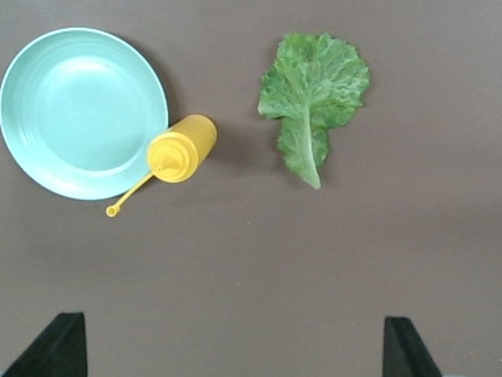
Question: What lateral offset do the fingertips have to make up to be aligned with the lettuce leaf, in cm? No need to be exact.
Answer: 6 to the right

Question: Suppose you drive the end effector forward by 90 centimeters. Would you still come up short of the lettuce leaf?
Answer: no

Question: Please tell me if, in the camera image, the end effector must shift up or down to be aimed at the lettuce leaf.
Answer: up

